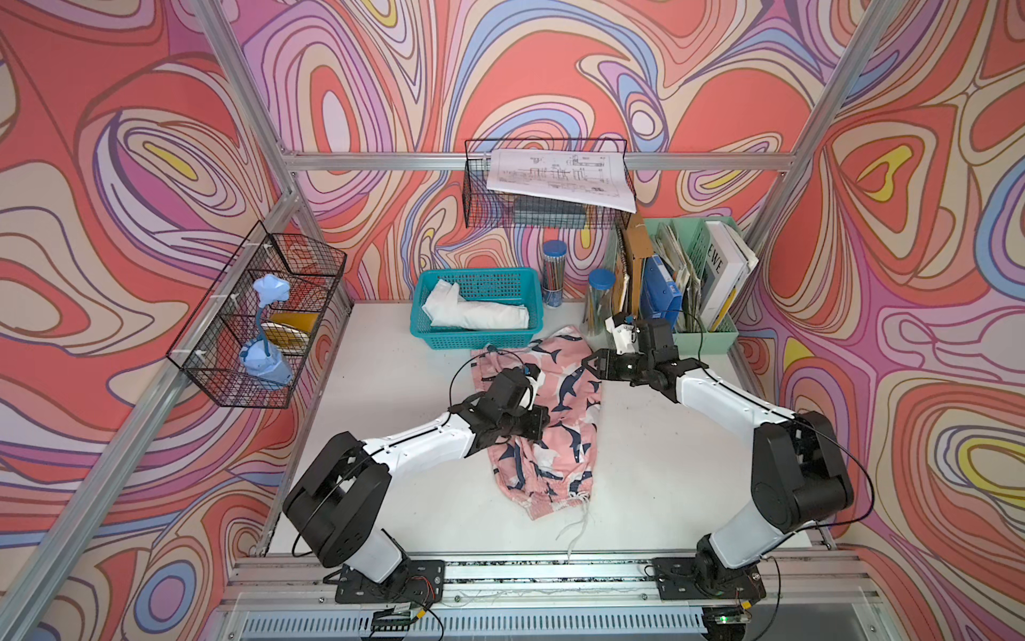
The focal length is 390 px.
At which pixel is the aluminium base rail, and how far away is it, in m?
(604, 599), 0.735 m
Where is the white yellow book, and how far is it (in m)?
(731, 260), 0.944 m
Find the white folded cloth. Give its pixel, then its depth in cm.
(444, 306), 111.7 cm
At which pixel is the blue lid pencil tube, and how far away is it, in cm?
(554, 261), 109.3 cm
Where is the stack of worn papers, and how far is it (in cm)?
(691, 315), 102.0 cm
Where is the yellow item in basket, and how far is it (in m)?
(291, 331), 0.718 m
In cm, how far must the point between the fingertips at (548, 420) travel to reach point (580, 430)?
9.3
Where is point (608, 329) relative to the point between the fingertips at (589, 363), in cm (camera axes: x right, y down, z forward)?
3.1, -7.9, -5.9
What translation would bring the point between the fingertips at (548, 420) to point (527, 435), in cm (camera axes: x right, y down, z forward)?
-5.0, 1.1, -9.2
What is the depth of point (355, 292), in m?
1.235
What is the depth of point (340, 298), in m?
1.212
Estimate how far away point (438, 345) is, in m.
1.083
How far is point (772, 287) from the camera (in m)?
1.028
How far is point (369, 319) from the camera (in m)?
1.248
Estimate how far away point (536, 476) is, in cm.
80.7
